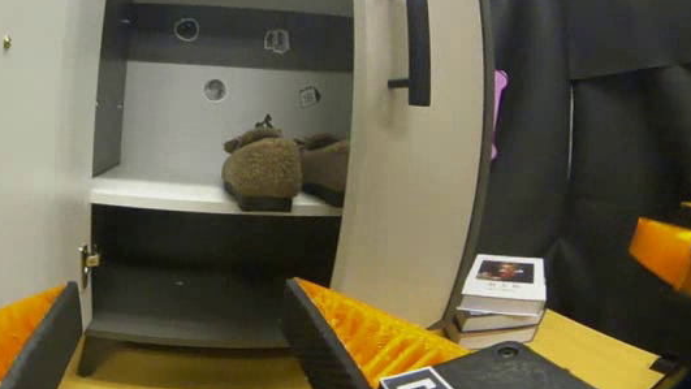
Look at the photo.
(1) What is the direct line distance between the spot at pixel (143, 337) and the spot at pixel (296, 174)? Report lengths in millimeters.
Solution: 279 millimeters.
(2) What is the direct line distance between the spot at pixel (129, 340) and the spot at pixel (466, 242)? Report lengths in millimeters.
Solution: 413 millimeters.
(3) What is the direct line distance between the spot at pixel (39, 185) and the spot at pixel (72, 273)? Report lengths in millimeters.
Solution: 145 millimeters.
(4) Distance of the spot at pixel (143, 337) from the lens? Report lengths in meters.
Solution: 0.424 meters.
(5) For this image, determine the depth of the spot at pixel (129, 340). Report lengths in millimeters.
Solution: 419 millimeters.
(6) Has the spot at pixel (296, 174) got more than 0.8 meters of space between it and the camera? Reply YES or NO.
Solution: NO.
